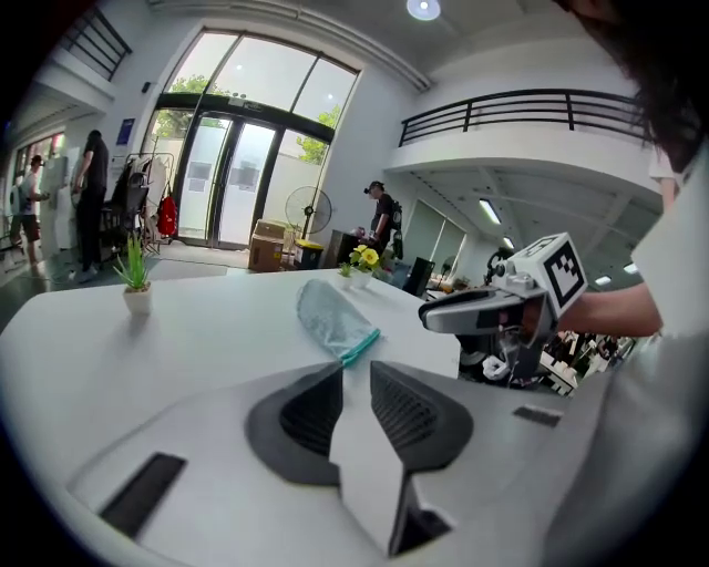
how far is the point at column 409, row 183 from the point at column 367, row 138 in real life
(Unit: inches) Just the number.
53.7

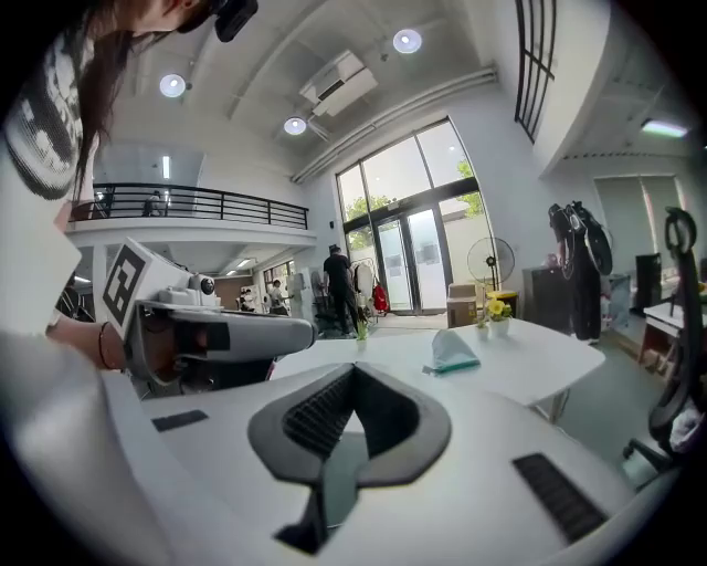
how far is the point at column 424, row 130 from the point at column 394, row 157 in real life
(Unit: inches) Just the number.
38.7

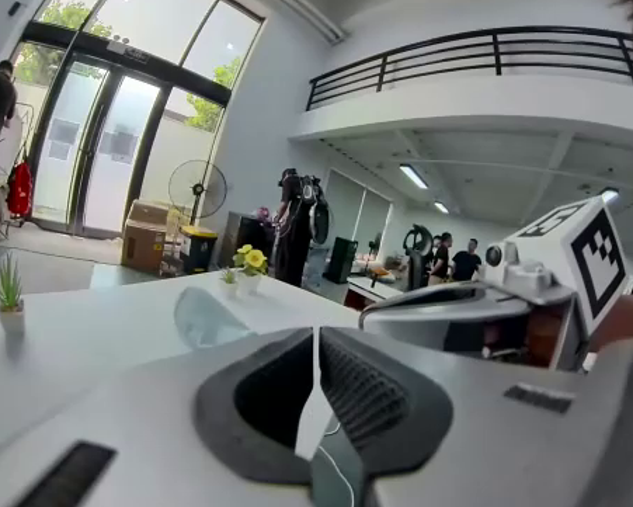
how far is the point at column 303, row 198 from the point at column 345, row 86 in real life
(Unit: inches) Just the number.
88.3

